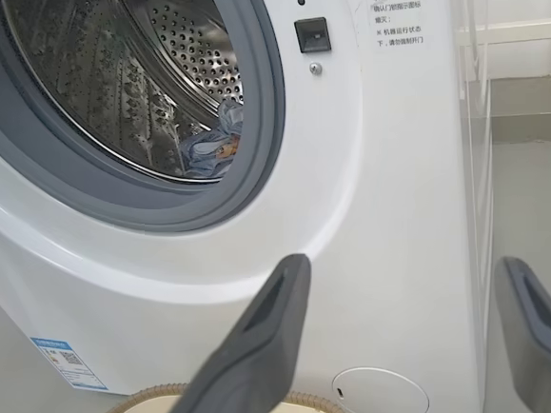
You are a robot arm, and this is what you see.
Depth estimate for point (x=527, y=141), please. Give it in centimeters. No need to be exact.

about 93 cm

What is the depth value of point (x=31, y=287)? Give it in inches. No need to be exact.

about 23 in

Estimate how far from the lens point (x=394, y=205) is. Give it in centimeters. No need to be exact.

about 34 cm

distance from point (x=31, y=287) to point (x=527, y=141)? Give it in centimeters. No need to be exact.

about 91 cm

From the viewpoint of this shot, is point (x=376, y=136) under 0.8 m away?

yes

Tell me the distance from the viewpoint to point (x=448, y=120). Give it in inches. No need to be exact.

about 11 in

